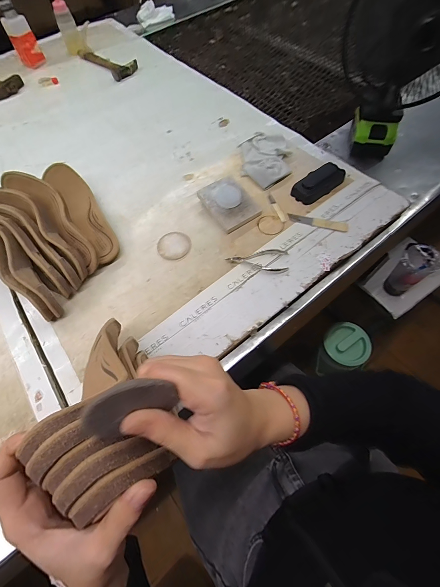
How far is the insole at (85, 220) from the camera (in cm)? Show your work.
Opposite edges: (52, 164), (115, 257)
Actual span across the view ≈ 20.5 cm
Span in pixels = √((115 − 52)² + (257 − 164)²) = 112 px
Focal length ≈ 270 px
Distance from the camera = focal length × actual span ÷ span in pixels = 270 × 20.5 ÷ 112 = 49.4 cm
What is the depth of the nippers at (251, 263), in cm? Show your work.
Opposite edges: (225, 259), (288, 269)
Actual span across the view ≈ 10.4 cm
Span in pixels = √((288 − 225)² + (269 − 259)²) = 64 px
Distance from the camera = focal length × actual span ÷ span in pixels = 270 × 10.4 ÷ 64 = 43.9 cm
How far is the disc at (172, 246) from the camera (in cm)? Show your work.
Opposite edges: (156, 246), (191, 246)
Actual span across the view ≈ 6.2 cm
Span in pixels = 191 − 156 = 35 px
Distance from the camera = focal length × actual span ÷ span in pixels = 270 × 6.2 ÷ 35 = 47.8 cm
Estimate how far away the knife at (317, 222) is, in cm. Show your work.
Opposite edges: (288, 218), (348, 228)
Actual span across the view ≈ 10.9 cm
Span in pixels = √((348 − 288)² + (228 − 218)²) = 61 px
Distance from the camera = focal length × actual span ÷ span in pixels = 270 × 10.9 ÷ 61 = 48.2 cm
